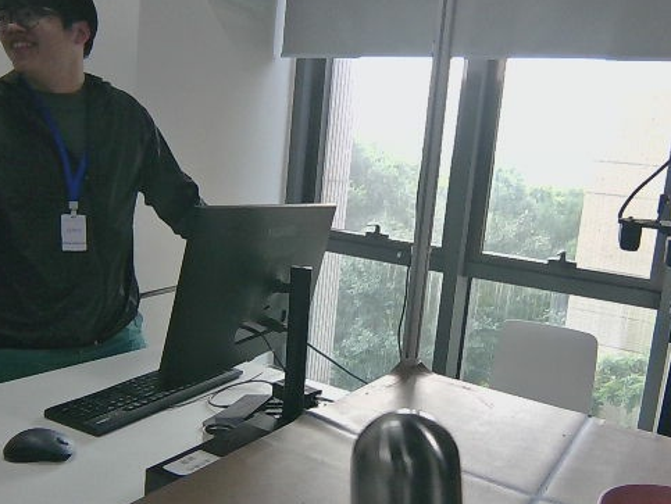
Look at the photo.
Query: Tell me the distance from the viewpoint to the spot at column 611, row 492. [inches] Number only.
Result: 28.5
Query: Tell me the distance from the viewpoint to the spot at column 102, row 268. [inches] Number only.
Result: 63.6
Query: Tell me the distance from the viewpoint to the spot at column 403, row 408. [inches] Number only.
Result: 46.9
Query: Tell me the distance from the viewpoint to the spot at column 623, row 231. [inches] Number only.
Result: 32.5
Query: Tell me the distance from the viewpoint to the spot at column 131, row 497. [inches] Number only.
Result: 39.1
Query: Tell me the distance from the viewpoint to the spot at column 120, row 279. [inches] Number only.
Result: 66.2
